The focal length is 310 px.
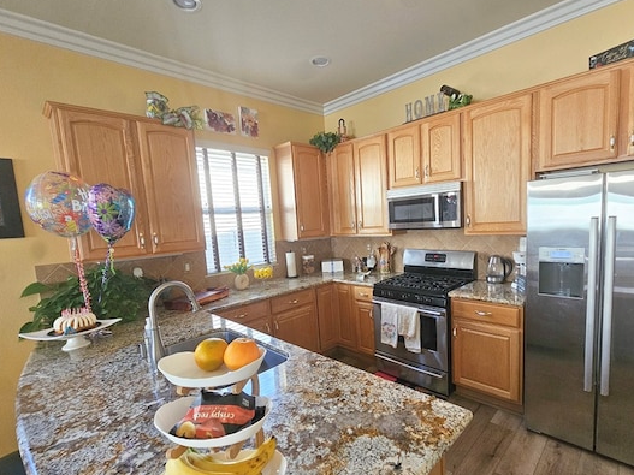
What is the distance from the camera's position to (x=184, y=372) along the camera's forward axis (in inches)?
34.9

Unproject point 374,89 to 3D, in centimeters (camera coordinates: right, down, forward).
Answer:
(64, -158, 335)

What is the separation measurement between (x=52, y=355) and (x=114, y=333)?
0.30m

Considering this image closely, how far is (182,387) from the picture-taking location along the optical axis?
2.99 ft

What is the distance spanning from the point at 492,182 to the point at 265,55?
2.13 meters

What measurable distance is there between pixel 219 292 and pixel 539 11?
10.9ft

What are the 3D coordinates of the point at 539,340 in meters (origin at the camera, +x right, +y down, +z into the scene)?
(1.46, 0.68, 1.88)

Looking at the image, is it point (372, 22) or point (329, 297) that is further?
point (329, 297)

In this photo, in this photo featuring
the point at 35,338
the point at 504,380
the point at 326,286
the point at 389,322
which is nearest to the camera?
the point at 35,338

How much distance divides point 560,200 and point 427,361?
5.07 ft

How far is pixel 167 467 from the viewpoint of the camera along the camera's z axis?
60 cm

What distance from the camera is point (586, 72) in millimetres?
1878

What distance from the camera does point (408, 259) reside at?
318 centimetres

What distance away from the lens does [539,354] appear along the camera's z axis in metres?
1.88

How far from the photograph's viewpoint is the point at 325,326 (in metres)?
3.22

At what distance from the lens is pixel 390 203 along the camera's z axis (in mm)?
2998

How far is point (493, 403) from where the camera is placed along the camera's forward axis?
226 centimetres

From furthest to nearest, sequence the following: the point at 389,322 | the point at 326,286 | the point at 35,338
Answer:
the point at 326,286 > the point at 389,322 > the point at 35,338

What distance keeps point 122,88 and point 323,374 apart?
273 centimetres

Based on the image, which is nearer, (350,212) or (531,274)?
(531,274)

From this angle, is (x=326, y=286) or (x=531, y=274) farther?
(x=326, y=286)

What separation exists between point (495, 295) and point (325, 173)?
221 cm

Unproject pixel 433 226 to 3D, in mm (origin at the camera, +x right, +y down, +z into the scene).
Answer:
(1043, -88, 2660)
